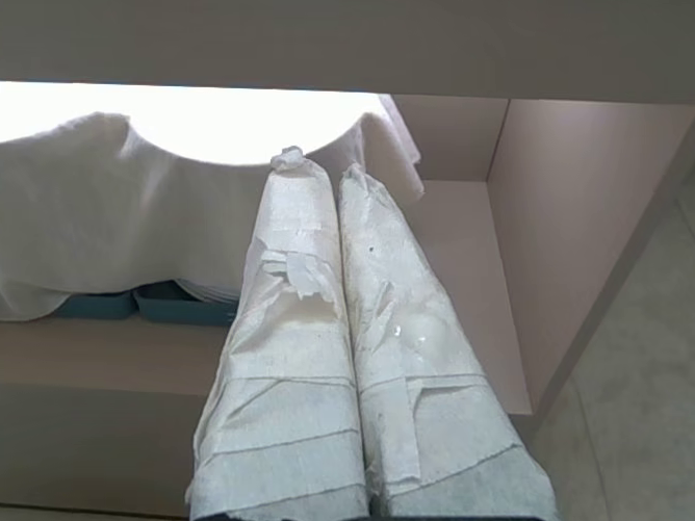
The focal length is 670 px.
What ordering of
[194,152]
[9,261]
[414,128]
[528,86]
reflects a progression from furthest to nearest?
[414,128] → [9,261] → [194,152] → [528,86]

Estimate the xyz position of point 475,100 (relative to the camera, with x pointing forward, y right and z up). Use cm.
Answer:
(85.7, 15.8, 20.1)

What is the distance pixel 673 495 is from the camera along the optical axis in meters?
1.128

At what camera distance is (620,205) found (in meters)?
0.543

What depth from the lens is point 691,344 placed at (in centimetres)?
129.7

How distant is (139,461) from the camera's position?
33.51 inches

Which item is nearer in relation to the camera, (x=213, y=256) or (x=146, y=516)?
(x=213, y=256)

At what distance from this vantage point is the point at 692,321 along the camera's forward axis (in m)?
1.328

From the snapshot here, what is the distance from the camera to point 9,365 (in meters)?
0.713

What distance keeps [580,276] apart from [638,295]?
2.667 feet

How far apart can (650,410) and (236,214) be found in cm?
91.1

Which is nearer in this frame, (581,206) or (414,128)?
(581,206)

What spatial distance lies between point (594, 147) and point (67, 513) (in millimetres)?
903

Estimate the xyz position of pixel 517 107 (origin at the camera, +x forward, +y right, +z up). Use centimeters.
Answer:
(82.3, 20.0, 18.4)

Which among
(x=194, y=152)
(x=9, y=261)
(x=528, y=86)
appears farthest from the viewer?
(x=9, y=261)

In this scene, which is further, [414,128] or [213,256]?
[414,128]

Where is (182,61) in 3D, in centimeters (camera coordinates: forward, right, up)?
(39.5, -10.0, 12.0)

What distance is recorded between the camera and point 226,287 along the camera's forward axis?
0.704 m

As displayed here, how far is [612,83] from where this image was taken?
0.422 m

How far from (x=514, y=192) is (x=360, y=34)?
0.477m

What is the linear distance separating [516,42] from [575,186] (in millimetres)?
264

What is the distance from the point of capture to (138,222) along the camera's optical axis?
628mm

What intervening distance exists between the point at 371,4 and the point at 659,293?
1.162 meters
